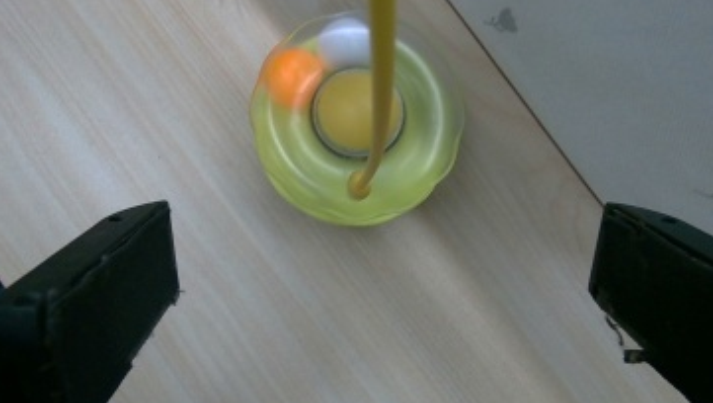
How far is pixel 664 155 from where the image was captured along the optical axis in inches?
6.70

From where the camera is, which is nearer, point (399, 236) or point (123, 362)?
point (123, 362)

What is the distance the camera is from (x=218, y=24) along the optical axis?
8.56 inches

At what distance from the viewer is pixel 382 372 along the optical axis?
0.702 ft

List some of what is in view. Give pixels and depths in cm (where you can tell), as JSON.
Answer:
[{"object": "thin yellow wand", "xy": [380, 60]}, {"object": "orange ball", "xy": [291, 72], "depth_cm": 17.4}, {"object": "white ball", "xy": [344, 40], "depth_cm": 17.5}, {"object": "yellow-green ring toy", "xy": [356, 123]}]

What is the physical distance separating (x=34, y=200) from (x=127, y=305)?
17.9 centimetres

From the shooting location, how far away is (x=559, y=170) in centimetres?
22.8

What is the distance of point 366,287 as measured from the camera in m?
0.216

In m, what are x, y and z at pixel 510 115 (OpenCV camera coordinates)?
(0.081, -0.046, 0.227)

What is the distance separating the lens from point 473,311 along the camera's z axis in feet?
0.720

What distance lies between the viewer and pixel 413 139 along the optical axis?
0.181 m

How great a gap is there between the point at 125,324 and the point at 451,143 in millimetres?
145

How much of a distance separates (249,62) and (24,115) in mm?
115

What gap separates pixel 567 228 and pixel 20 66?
0.956 feet

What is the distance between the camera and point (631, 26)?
0.146 meters

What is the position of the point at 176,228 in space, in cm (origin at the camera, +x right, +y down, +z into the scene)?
(-8.9, 1.3, 21.0)

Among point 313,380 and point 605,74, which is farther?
point 313,380

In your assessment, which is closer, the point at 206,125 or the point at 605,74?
the point at 605,74
